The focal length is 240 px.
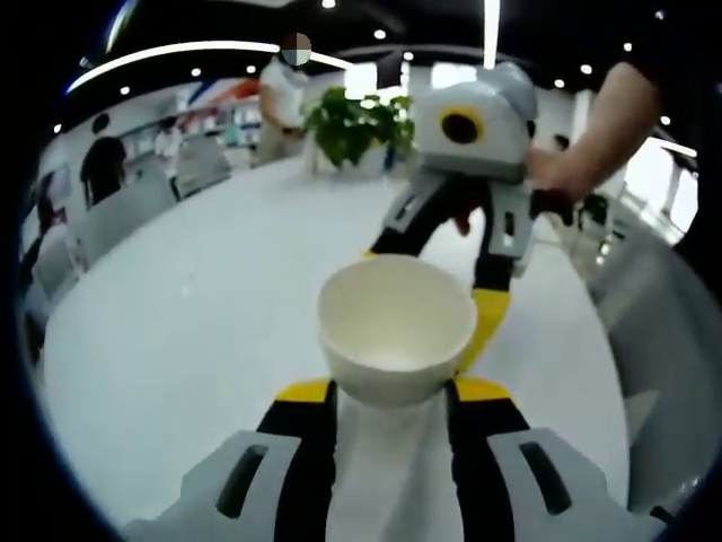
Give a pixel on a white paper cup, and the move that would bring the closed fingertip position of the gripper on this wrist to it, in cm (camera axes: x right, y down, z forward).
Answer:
[396, 328], offset (0.9, -2.2, 1.1)

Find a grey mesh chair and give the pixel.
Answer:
(667, 373)

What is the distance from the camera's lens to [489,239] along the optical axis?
14.7cm

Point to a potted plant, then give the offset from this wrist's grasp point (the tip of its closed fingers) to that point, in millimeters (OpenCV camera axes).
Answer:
[357, 124], offset (-75, -474, 440)

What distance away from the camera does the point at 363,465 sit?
5.45 inches

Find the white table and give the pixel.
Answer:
[170, 340]

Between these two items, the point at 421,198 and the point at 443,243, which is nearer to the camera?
the point at 421,198

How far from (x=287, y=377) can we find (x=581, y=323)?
376 millimetres

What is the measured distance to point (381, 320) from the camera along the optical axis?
136 mm

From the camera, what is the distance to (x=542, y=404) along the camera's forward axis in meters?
0.172

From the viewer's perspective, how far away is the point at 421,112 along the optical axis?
0.133m

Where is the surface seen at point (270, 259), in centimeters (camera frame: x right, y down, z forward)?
(-18.1, -3.0, 34.7)

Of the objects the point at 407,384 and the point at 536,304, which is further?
the point at 536,304

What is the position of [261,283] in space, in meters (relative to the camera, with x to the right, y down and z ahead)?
(-0.169, 0.008, 0.297)

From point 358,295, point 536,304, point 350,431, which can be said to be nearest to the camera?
point 358,295

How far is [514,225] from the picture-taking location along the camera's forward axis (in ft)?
0.472

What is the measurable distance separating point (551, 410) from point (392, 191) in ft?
1.990

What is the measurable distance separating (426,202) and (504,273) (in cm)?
7.8

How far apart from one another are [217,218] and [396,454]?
24.69 inches

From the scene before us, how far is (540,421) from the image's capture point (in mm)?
158

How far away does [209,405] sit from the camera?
15.5 cm
